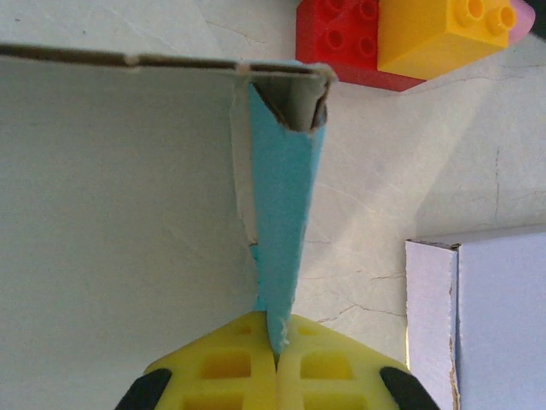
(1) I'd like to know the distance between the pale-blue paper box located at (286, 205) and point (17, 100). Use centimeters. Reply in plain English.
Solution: approx 11.3 centimeters
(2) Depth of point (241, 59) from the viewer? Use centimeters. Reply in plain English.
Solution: The camera is 14.9 centimeters from point (241, 59).
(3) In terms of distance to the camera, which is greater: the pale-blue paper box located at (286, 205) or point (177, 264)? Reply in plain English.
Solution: Point (177, 264) lies farther out.
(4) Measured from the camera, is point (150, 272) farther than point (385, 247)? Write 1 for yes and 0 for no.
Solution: 0
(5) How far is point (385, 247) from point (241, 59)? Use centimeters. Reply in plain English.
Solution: Around 11.9 centimeters.
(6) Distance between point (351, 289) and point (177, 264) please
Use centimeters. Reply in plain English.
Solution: ~9.0 centimeters
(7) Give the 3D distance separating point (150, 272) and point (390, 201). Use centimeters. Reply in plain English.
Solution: Somewhere around 12.5 centimeters.
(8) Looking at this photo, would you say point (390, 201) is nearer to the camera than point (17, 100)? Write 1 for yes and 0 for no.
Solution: 0
